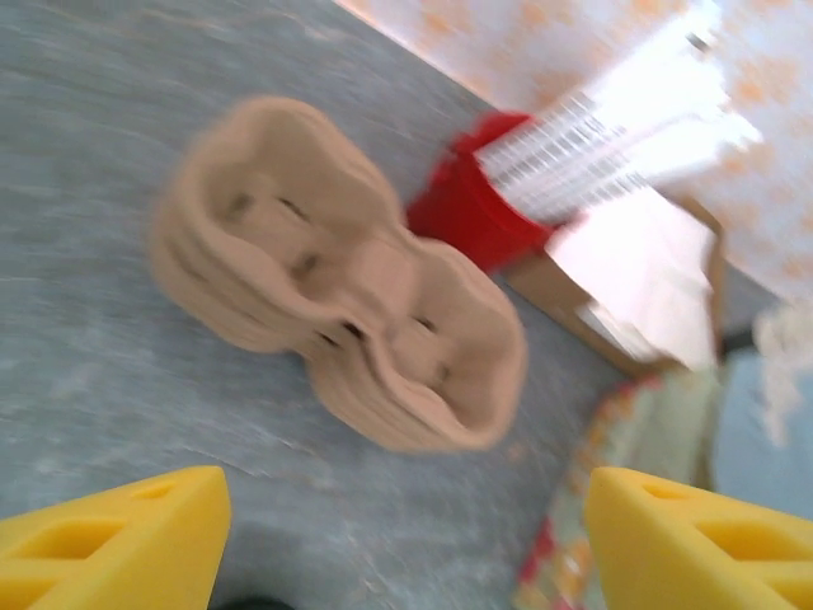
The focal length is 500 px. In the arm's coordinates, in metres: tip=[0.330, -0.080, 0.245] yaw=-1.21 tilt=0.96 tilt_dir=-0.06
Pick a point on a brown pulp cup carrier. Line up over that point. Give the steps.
Brown pulp cup carrier: at (281, 240)
Spot straight below the gripper: (208, 506)
Offset right in the picture ~ 0.008 m
Offset up in the picture ~ 0.134 m
Picture right, in the arm's axes = (cos(yaw), sin(yaw)) = (cos(-1.21), sin(-1.21)) = (0.353, -0.936)
Picture up, in the arm's axes = (-sin(yaw), cos(yaw)) = (0.936, 0.353)
Move = offset right * picture right + offset up * picture up = 0.008 * (0.353, -0.936) + 0.134 * (0.936, 0.353) = (0.128, 0.040) m
Target = tip + move = (0.330, -0.080) + (0.128, 0.040) = (0.458, -0.040) m
Length of the move = sqrt(0.128**2 + 0.040**2) = 0.134 m
Lined up to begin with (within 0.02 m)? 0.134 >= 0.02, so no
